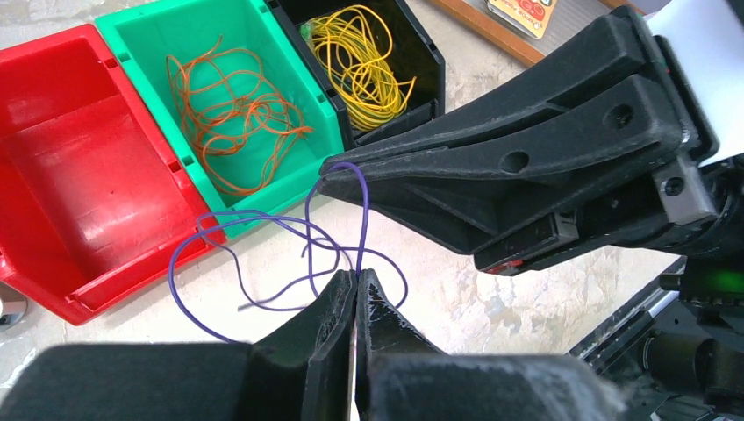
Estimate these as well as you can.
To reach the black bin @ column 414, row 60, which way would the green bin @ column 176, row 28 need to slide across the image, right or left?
right

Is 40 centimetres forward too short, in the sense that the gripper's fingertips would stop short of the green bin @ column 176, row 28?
no

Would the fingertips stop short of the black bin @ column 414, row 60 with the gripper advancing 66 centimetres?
no

